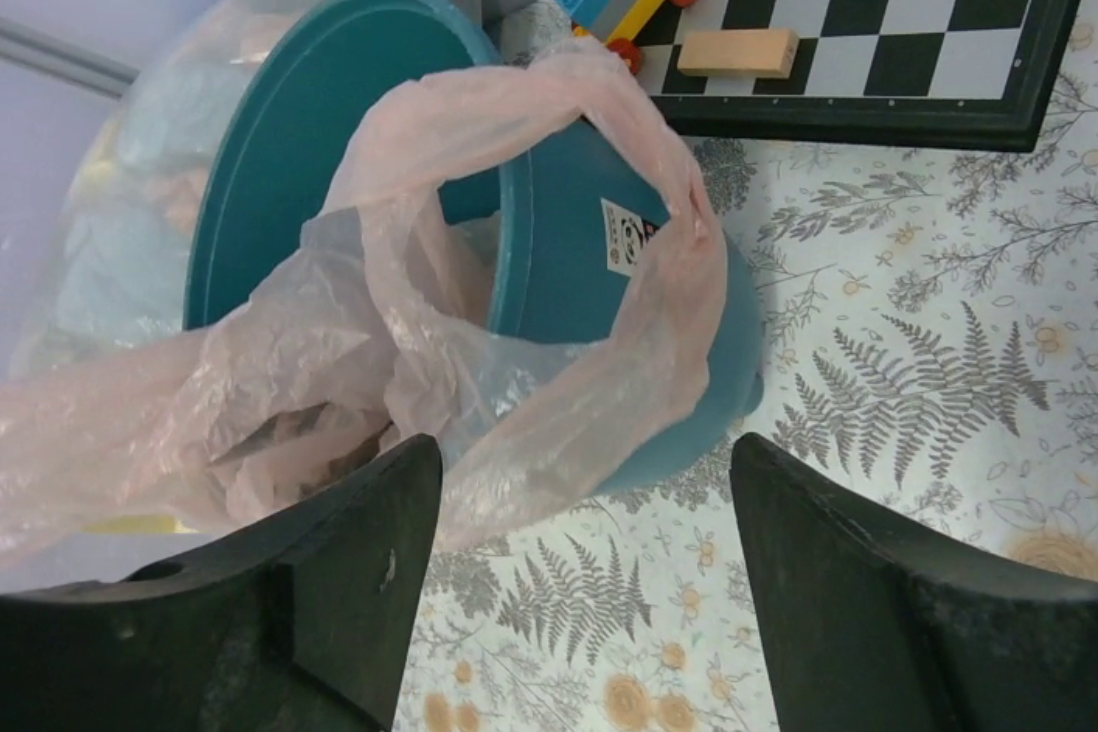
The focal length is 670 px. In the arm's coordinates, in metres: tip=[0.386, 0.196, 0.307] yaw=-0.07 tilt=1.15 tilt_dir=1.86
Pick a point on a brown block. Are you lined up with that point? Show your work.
Brown block: pixel (721, 52)
Where the gripper would land if lowered straight down: (918, 456)
Offset right in the image ~ -0.084 m
Offset up in the image ~ 0.256 m
Image right, in the arm's axes = (cos(yaw), sin(yaw)) = (cos(-0.07), sin(-0.07)) = (0.998, -0.070)
Image up, in the arm's axes = (-sin(yaw), cos(yaw)) = (0.070, 0.998)
Move = offset right * image right + offset up * image up = -0.084 * (0.998, -0.070) + 0.256 * (0.070, 0.998) = (-0.066, 0.261) m
Target = tip + move = (0.386, 0.196) + (-0.066, 0.261) = (0.320, 0.457) m
Length of the move = sqrt((-0.066)**2 + 0.261**2) = 0.269 m
Lined up (within 0.02 m)? 0.269 >= 0.02, so no
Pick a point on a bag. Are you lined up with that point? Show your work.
Bag: pixel (205, 425)
Where the gripper would land if lowered straight down: (918, 456)
Offset right in the image ~ -0.198 m
Offset up in the image ~ 0.013 m
Image right, in the arm's axes = (cos(yaw), sin(yaw)) = (cos(-0.07), sin(-0.07)) = (0.998, -0.070)
Image up, in the arm's axes = (-sin(yaw), cos(yaw)) = (0.070, 0.998)
Move = offset right * image right + offset up * image up = -0.198 * (0.998, -0.070) + 0.013 * (0.070, 0.998) = (-0.197, 0.027) m
Target = tip + move = (0.386, 0.196) + (-0.197, 0.027) = (0.189, 0.223) m
Length of the move = sqrt((-0.197)**2 + 0.027**2) = 0.199 m
Lined up (within 0.02 m)? 0.199 >= 0.02, so no
